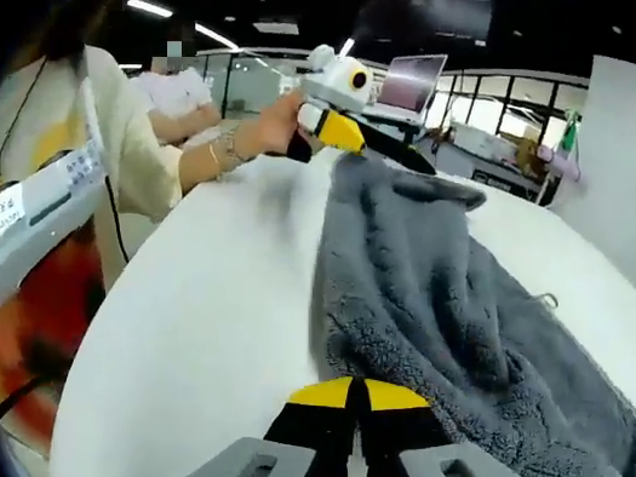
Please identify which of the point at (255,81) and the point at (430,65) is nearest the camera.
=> The point at (430,65)
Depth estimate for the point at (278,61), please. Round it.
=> Roughly 500 cm
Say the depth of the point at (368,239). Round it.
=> Roughly 25 cm
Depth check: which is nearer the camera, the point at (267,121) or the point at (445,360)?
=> The point at (445,360)
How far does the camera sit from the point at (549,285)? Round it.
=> Roughly 24 cm
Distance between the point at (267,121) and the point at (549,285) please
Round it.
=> Roughly 44 cm
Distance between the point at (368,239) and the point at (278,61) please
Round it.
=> Roughly 646 cm
